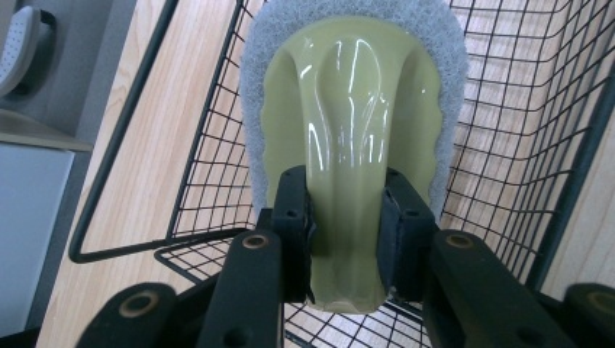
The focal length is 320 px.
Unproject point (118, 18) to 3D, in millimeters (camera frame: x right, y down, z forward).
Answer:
(-729, -603, 1207)

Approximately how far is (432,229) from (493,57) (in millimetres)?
143

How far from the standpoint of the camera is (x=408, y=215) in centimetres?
7.8

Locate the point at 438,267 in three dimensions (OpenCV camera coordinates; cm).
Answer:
(2.9, 2.0, 6.8)

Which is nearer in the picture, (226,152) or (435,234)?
(435,234)

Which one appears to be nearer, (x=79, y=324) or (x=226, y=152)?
(x=226, y=152)

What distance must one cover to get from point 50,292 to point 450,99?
62.63 inches

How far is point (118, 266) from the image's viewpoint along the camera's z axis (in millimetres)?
276

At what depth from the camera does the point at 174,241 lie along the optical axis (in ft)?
0.509

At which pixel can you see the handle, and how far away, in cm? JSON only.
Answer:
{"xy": [356, 122], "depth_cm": 8.6}

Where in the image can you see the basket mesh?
(509,109)

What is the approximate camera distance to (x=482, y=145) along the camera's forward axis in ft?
0.566

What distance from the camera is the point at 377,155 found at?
0.087m

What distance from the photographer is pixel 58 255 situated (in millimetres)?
1192

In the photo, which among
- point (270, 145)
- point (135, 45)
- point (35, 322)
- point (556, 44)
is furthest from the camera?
point (35, 322)

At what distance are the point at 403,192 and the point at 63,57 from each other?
1.723 metres

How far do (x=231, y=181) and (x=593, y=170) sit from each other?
214 mm

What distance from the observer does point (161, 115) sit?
0.886 feet

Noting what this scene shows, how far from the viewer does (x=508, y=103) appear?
0.169m
